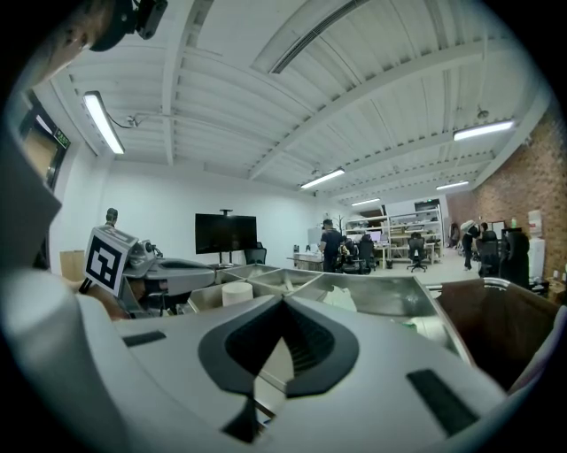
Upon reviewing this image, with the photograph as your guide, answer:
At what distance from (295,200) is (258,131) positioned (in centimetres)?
243.3

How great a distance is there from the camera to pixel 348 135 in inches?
78.34

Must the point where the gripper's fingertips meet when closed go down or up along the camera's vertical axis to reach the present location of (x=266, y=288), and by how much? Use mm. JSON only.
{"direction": "down", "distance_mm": 151}

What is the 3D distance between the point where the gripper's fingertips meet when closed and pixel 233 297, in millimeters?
265

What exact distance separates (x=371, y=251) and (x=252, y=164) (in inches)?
127.85

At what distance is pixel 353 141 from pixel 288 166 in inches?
60.01

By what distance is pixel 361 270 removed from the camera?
2.35m

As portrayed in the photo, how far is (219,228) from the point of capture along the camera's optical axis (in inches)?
95.02

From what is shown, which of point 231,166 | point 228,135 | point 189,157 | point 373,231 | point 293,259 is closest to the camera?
point 228,135

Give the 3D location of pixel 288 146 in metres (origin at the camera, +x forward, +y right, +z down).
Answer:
(2.096, 0.072, -1.362)

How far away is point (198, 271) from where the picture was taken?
0.575 ft

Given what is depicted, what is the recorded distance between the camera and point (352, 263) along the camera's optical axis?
279.0cm

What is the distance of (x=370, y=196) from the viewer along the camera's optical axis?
14.251 ft

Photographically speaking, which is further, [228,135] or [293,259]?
[293,259]

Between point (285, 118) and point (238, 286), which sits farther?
point (285, 118)

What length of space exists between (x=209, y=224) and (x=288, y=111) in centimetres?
227.7

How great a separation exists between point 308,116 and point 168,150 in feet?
7.96

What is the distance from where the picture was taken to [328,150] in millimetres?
2474

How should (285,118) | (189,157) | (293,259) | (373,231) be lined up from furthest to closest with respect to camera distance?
(373,231) > (293,259) > (189,157) > (285,118)

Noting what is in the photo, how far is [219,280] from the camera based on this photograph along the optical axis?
606mm

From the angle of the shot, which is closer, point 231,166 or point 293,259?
point 231,166

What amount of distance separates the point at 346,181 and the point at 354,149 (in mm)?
1678

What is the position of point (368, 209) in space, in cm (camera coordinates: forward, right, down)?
(451.0, 317.6, -62.0)

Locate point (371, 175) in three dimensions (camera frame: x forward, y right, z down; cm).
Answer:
(339.5, 257.1, -147.8)

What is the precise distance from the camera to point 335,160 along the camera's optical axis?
110.79 inches

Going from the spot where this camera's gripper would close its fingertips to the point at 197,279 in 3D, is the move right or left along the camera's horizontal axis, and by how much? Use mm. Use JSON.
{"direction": "left", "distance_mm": 118}

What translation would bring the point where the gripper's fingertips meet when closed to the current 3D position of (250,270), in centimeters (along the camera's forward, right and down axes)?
(65.4, -19.4, 21.2)
